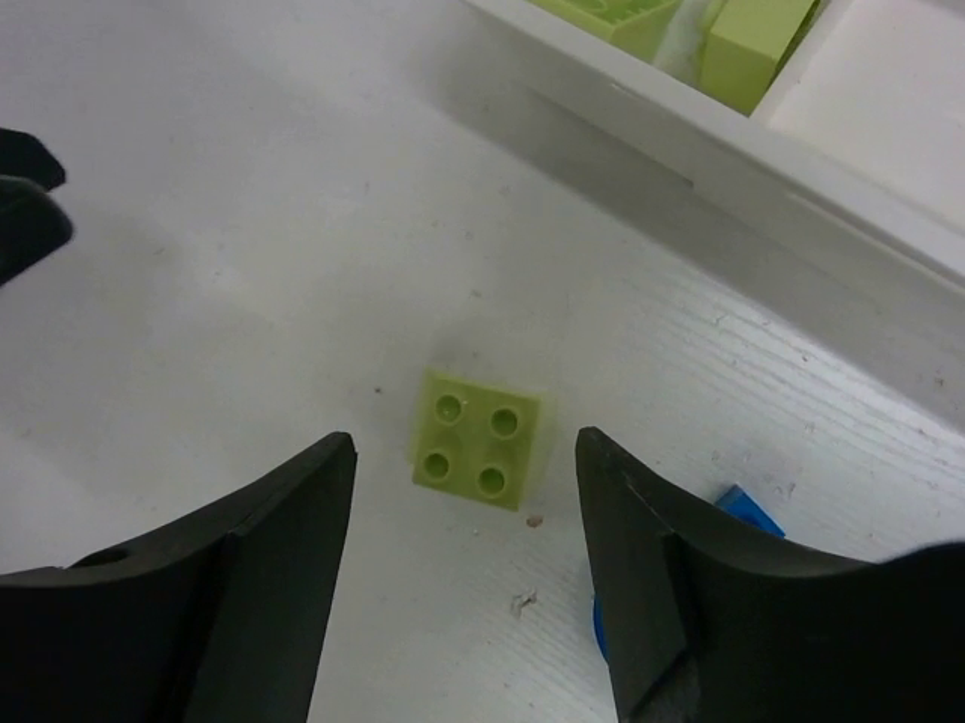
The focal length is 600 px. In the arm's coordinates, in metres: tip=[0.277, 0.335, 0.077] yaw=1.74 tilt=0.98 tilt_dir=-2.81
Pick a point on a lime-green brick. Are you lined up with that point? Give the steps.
Lime-green brick: pixel (474, 451)
Spot straight below the gripper: (476, 441)
Gap right in the picture ≈ -0.001 m
Gap up in the picture ≈ -0.002 m
Picture right, in the arm's axes = (cos(yaw), sin(yaw)) = (cos(1.74), sin(1.74)) = (-0.168, 0.986)
Picture up, in the arm's axes = (-sin(yaw), cos(yaw)) = (-0.986, -0.168)
Move = gap right × picture right + gap up × picture up = -0.001 × (-0.168, 0.986) + (-0.002) × (-0.986, -0.168) = (0.002, -0.001) m
Goal = tip + move = (0.277, 0.335) + (0.002, -0.001) = (0.279, 0.334) m
Length of the move = √(0.002² + (-0.001)²) = 0.002 m
Lined up (within 0.02 m)? 0.002 < 0.02, so yes
